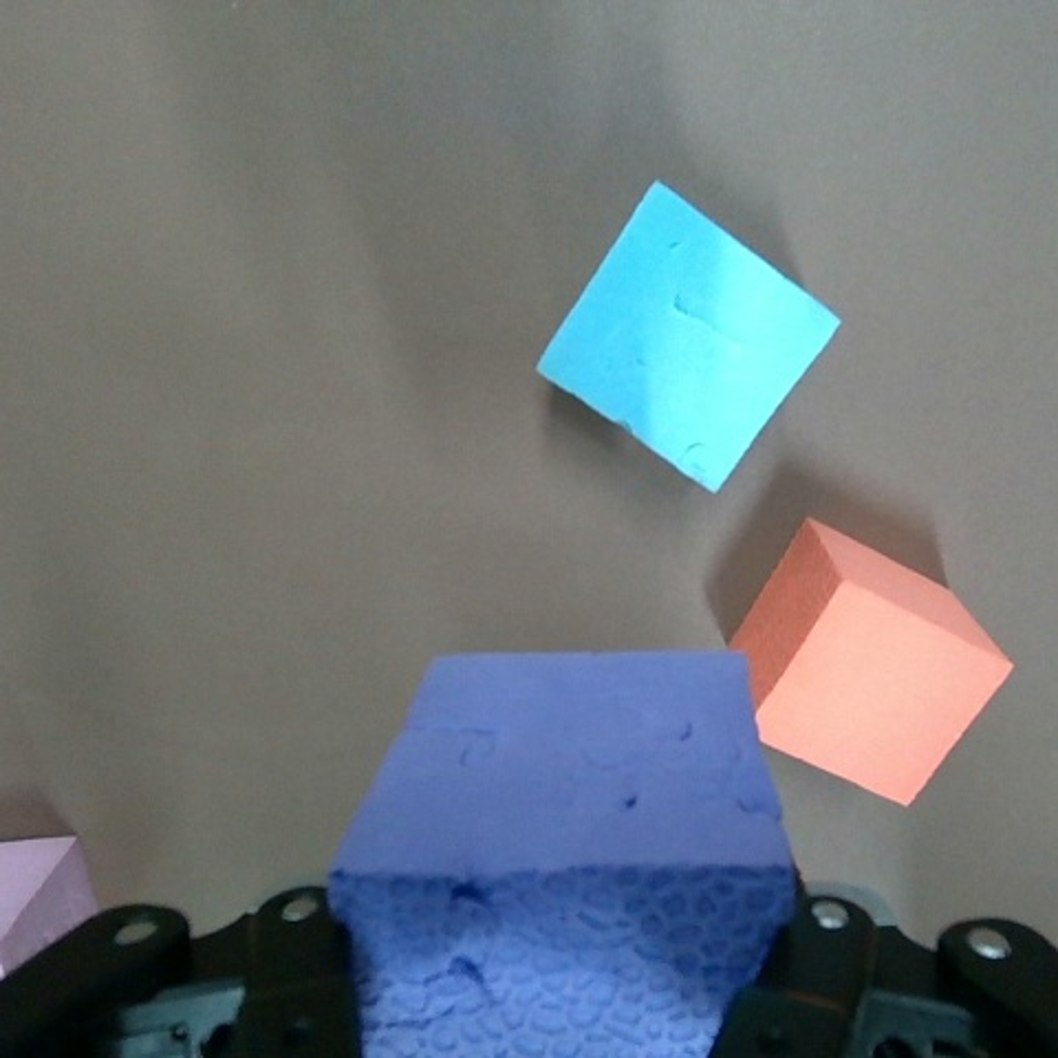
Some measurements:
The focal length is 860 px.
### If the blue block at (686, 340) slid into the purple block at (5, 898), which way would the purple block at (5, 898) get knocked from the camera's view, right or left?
left

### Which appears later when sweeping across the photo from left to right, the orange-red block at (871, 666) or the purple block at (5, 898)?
the orange-red block

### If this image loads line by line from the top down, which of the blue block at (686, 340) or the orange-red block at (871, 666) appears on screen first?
the blue block

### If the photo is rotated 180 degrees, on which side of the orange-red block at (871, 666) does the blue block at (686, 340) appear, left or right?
right

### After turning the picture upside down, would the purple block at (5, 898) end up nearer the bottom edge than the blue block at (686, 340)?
no

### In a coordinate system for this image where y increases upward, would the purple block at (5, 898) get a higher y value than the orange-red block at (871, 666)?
no

